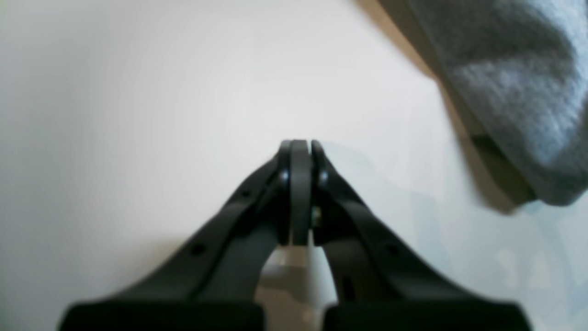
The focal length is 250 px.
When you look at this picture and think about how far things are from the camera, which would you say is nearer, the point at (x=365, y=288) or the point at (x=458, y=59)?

The point at (x=365, y=288)

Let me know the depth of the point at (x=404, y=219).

131 mm

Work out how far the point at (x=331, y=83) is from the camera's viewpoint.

130 mm

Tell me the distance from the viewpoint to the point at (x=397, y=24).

129 mm

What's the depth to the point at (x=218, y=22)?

128 mm

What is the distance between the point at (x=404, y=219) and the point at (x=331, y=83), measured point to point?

81 mm

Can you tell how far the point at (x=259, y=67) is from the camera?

130 mm

